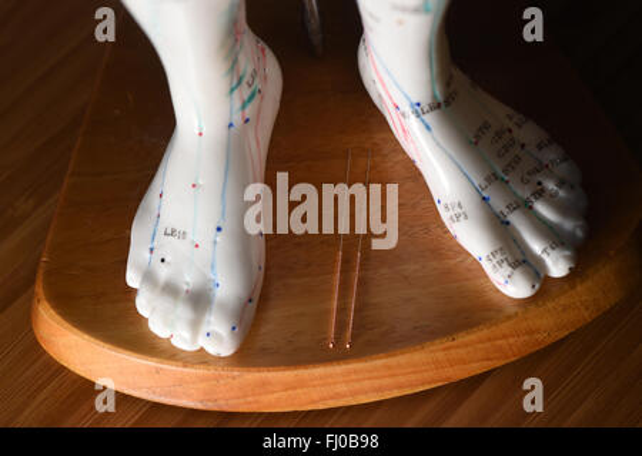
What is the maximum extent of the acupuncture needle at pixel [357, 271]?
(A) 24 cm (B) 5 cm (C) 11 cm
B
